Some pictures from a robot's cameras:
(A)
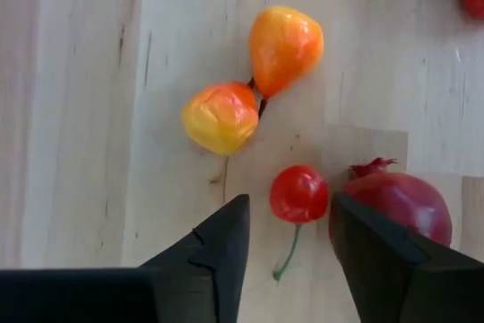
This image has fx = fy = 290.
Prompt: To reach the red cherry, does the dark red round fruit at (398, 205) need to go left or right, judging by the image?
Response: left

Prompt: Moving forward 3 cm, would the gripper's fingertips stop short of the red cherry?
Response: no

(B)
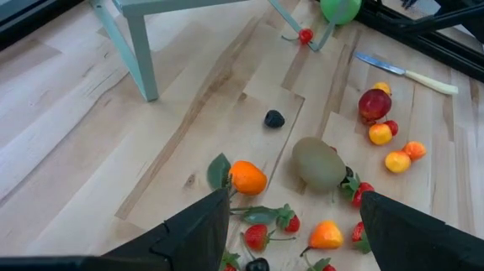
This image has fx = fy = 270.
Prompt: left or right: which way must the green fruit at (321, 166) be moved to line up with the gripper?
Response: left

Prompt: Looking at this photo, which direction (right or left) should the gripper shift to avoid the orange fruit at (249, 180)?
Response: right

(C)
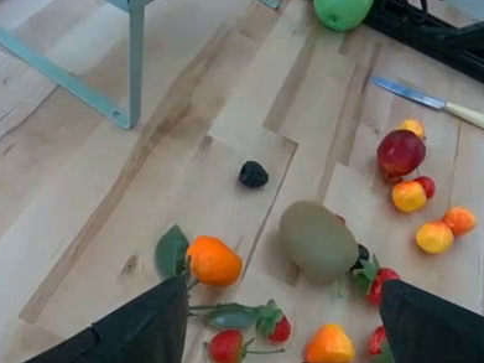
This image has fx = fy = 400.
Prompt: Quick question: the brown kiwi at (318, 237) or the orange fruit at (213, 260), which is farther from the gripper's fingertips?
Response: the brown kiwi

